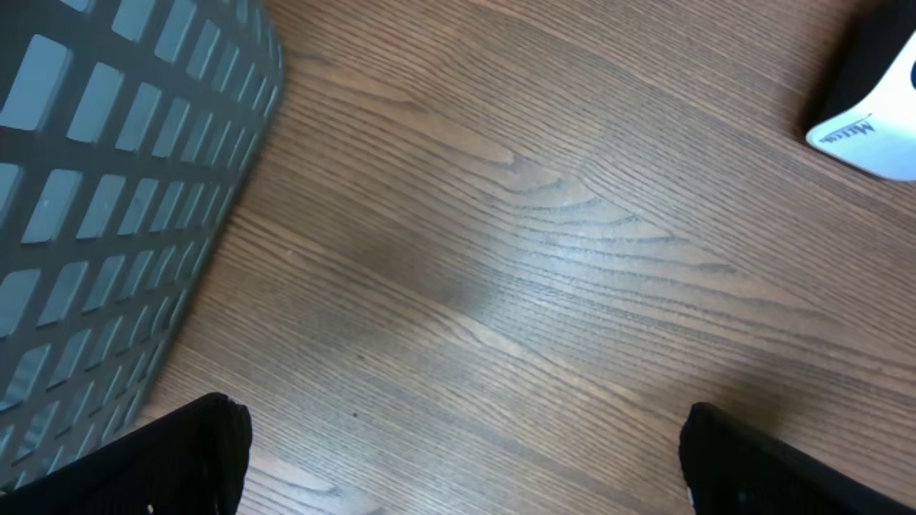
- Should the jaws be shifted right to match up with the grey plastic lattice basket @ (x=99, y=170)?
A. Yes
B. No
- B
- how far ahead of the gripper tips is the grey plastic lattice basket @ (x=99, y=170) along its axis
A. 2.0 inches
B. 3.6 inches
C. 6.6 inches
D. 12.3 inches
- B
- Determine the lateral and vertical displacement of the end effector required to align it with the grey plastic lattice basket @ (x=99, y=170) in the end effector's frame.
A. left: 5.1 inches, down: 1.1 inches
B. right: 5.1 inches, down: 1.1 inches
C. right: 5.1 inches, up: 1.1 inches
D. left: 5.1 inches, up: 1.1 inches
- D
